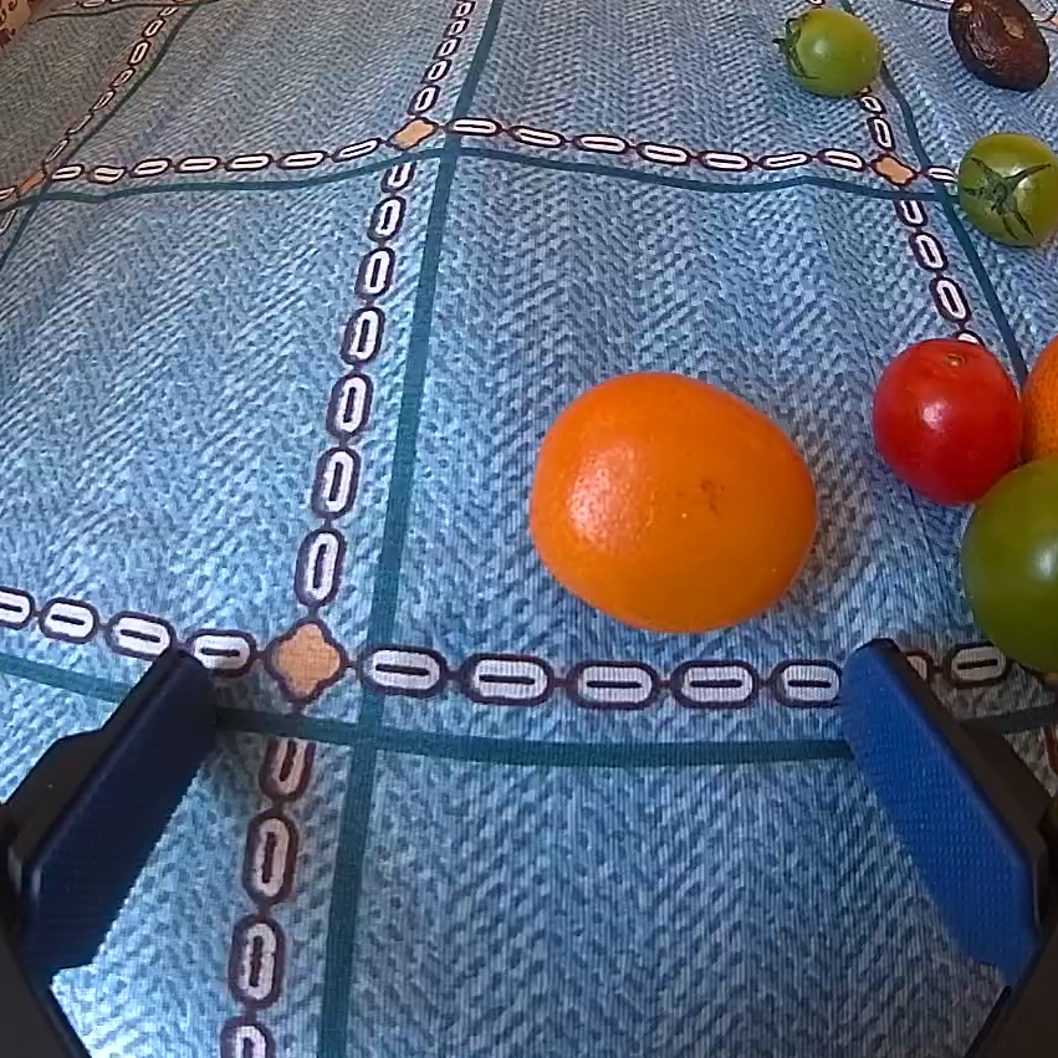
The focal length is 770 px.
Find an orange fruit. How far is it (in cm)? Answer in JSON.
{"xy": [669, 502], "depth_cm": 9.8}
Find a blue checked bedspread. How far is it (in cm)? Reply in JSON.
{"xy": [524, 911], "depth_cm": 9.1}
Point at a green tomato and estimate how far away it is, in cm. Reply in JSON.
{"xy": [1056, 547], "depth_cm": 9.0}
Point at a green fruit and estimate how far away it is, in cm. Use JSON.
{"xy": [828, 47], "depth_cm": 18.7}
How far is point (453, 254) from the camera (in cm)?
15.9
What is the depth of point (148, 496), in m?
0.131
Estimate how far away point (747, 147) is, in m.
0.184
